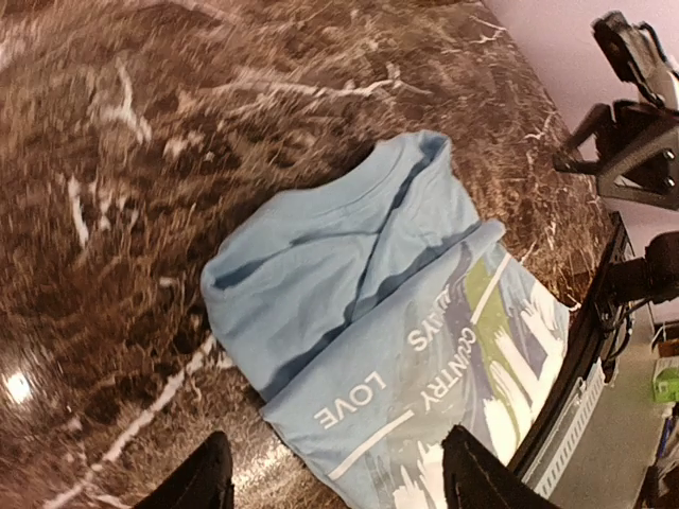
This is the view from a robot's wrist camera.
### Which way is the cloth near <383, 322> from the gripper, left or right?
right

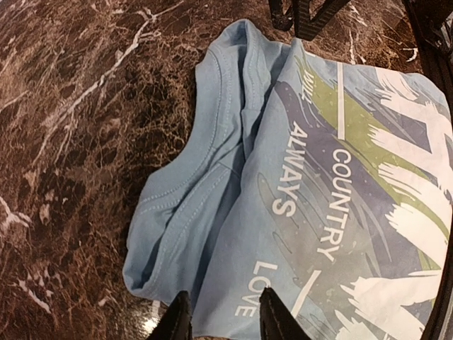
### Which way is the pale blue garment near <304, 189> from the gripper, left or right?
right

